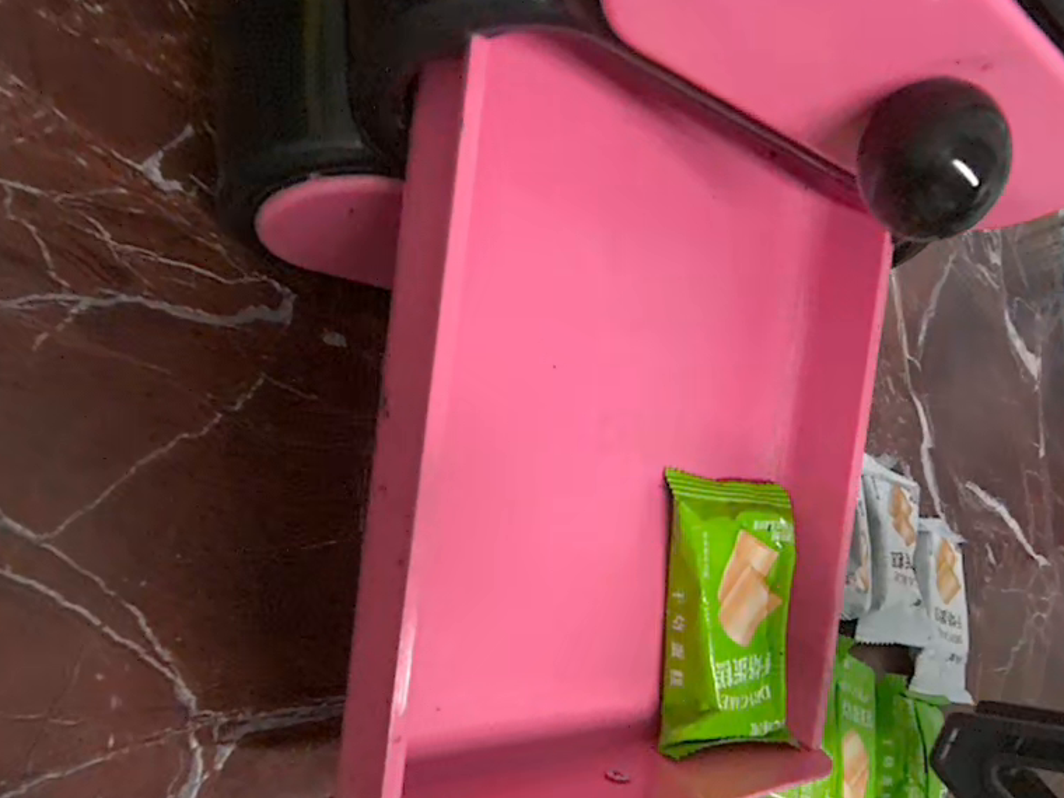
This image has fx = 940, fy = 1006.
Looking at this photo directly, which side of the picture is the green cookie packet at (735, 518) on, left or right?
right
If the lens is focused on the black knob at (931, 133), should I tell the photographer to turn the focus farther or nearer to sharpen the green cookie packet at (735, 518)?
farther
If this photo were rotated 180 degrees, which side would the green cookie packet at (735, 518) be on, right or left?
left
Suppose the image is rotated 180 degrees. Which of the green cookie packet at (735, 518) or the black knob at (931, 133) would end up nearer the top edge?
the green cookie packet
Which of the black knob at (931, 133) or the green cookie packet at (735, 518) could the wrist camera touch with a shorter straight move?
the black knob
